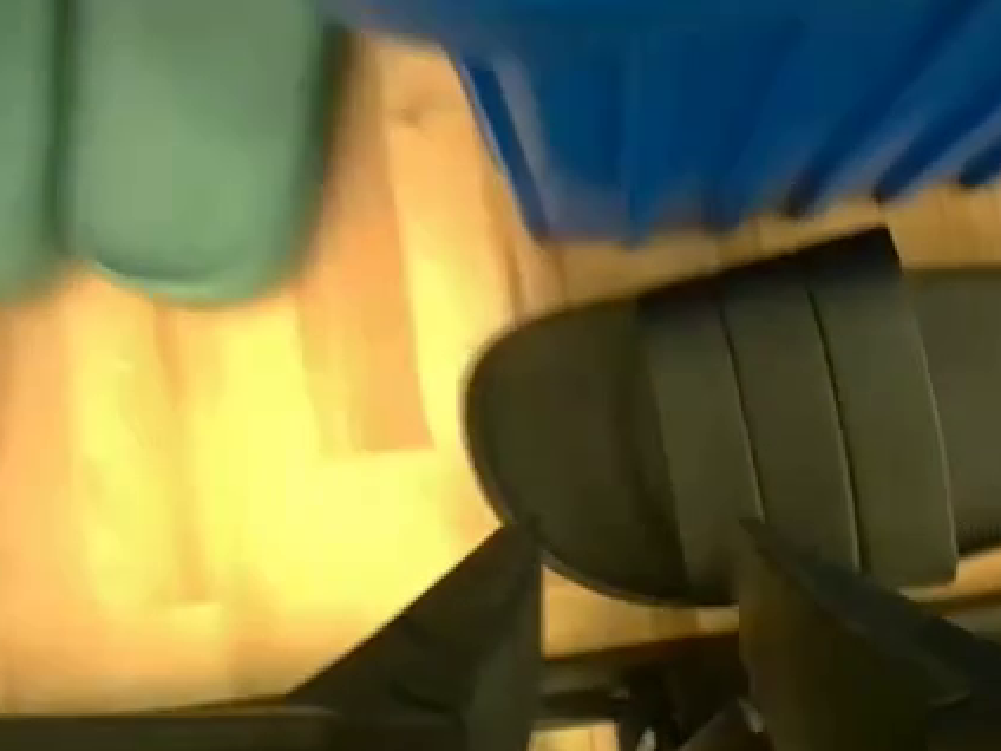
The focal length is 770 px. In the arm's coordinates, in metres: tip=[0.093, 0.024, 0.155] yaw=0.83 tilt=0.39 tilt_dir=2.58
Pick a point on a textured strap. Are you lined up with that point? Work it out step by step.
Textured strap: pixel (879, 362)
Where the gripper would land: (647, 483)
Error right in the picture: about 0.066 m
Error up in the picture: about 0.036 m
Picture right, in the arm's axes = (cos(yaw), sin(yaw)) = (cos(0.83), sin(0.83)) = (0.675, 0.738)
Picture up, in the arm's axes = (-sin(yaw), cos(yaw)) = (-0.738, 0.675)
Move = error right * picture right + error up * picture up = 0.066 * (0.675, 0.738) + 0.036 * (-0.738, 0.675) = (0.018, 0.073) m
Target = tip + move = (0.093, 0.024) + (0.018, 0.073) = (0.111, 0.097) m
Distance to move = sqrt(0.018^2 + 0.073^2) = 0.075 m
Lined up (within 0.02 m)? 0.075 >= 0.02, so no
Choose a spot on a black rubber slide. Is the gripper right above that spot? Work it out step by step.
Black rubber slide: pixel (936, 416)
Where the gripper would land: (647, 483)
Error right in the picture: about 0.082 m
Error up in the picture: about 0.020 m
Picture right, in the arm's axes = (cos(yaw), sin(yaw)) = (cos(0.83), sin(0.83)) = (0.675, 0.738)
Picture up, in the arm's axes = (-sin(yaw), cos(yaw)) = (-0.738, 0.675)
Move = error right * picture right + error up * picture up = 0.082 * (0.675, 0.738) + 0.020 * (-0.738, 0.675) = (0.041, 0.074) m
Target = tip + move = (0.093, 0.024) + (0.041, 0.074) = (0.134, 0.098) m
Distance to move = sqrt(0.041^2 + 0.074^2) = 0.085 m
Lined up (within 0.02 m)? 0.085 >= 0.02, so no
